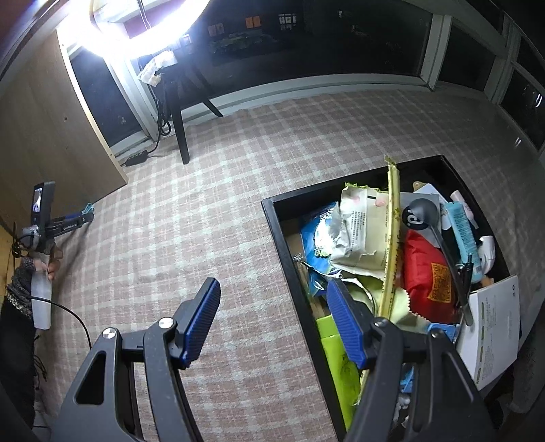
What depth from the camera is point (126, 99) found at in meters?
0.29

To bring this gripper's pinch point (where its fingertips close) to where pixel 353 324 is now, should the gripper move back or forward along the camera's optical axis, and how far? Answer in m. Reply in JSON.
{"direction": "back", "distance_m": 0.055}

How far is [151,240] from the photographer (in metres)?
0.29

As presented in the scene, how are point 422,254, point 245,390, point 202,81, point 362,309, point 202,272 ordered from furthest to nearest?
point 202,81, point 202,272, point 245,390, point 422,254, point 362,309

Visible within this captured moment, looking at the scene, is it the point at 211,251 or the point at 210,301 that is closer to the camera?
the point at 210,301

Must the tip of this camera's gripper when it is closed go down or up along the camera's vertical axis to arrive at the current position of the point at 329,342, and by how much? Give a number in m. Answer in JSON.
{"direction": "down", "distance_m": 0.068}

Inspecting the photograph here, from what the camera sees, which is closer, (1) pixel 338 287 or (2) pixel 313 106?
(1) pixel 338 287

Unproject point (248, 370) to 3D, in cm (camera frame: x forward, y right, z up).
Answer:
(19.9, -2.7, -16.5)

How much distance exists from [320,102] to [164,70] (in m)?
0.34

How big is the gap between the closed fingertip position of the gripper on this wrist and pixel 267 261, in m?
0.13

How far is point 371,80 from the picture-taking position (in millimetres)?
442

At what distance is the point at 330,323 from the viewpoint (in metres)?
0.17

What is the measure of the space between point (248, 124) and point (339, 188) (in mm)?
254

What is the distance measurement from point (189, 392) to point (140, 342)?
8.40 inches

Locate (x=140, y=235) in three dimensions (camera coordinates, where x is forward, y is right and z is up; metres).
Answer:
(0.300, -0.220, -0.012)

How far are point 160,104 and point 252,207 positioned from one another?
12.42 inches

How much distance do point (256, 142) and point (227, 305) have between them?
0.927ft

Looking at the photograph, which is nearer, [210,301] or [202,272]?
[210,301]

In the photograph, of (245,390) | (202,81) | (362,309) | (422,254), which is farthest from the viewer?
(202,81)

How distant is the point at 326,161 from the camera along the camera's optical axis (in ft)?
1.06

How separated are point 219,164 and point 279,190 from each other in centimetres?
12.3

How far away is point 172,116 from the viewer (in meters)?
0.30

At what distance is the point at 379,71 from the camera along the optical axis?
0.45m

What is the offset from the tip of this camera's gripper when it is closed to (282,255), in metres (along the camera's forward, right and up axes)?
(0.085, 0.010, 0.007)

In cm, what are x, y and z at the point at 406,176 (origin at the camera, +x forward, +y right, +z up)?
(24.2, 18.7, 7.1)

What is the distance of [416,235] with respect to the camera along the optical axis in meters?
0.17

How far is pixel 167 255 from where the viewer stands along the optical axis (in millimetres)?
278
